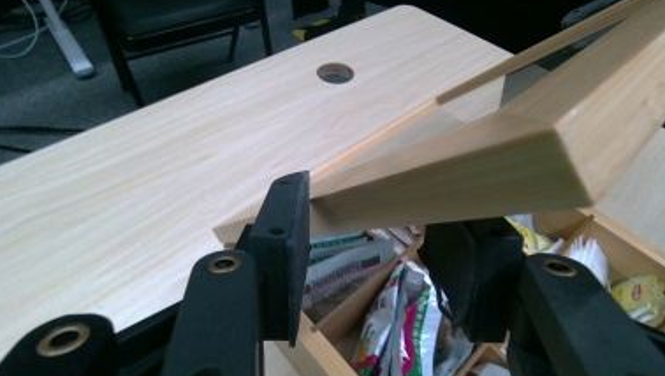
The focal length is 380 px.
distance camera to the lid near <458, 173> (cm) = 6.9
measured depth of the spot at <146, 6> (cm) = 102.1
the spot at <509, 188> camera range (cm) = 6.2
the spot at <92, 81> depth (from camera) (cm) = 146.2
